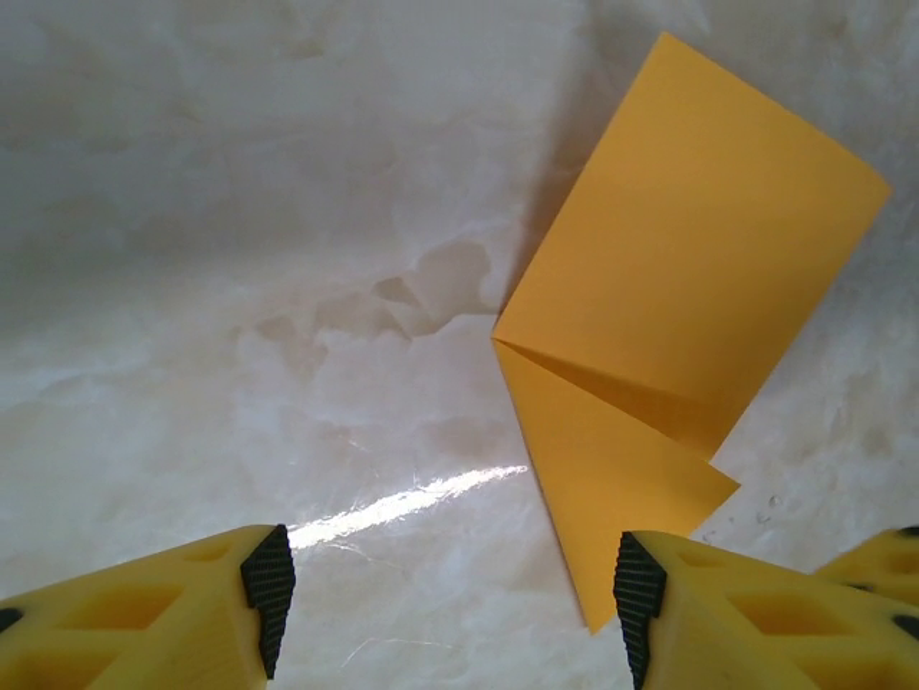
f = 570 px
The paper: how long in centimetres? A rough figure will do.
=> 16 cm
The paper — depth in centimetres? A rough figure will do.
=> 19 cm
